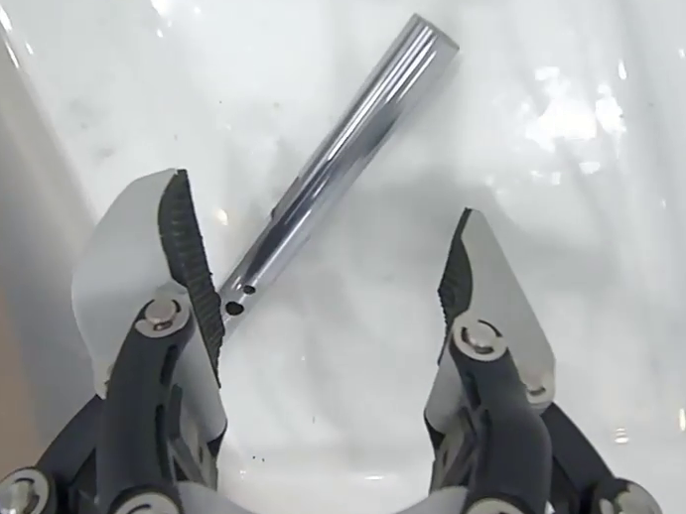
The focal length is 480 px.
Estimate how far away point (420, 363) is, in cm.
15.1
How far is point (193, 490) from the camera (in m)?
0.066
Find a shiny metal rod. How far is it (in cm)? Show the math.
Pixel: (361, 130)
Edge pixels: (310, 157), (351, 186)
Apparent size = sqrt((351 - 310)**2 + (186 - 157)**2) = 50 px
Real size ~ 1.4 cm
Distance from the camera = focal length * real size / apparent size = 480 * 1.4 / 50 = 13.4 cm
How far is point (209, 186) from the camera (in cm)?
15.5
